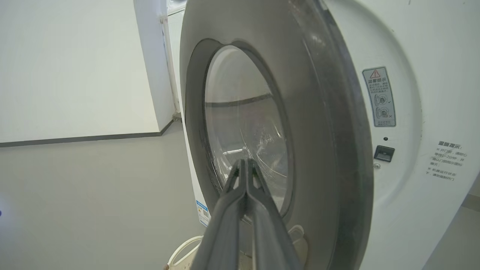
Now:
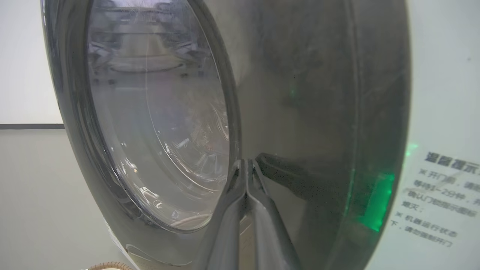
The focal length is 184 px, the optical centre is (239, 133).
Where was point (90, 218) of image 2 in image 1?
[184, 197]
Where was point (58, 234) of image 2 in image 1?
[166, 208]
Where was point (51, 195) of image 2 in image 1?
[150, 182]
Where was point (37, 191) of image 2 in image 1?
[138, 179]
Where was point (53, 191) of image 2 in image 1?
[150, 179]
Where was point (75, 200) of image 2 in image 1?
[168, 185]
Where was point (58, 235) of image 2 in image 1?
[166, 209]
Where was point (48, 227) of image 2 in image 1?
[157, 204]
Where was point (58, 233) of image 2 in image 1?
[165, 207]
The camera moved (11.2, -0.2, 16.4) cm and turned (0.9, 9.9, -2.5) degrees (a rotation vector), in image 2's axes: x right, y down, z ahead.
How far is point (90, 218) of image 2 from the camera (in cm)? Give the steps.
Same point in image 1: (184, 197)
Lens distortion: too large to triangulate
Depth ≈ 61.8 cm
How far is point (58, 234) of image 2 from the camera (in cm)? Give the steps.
Same point in image 1: (166, 208)
Lens distortion: too large to triangulate
Depth ≈ 54.7 cm
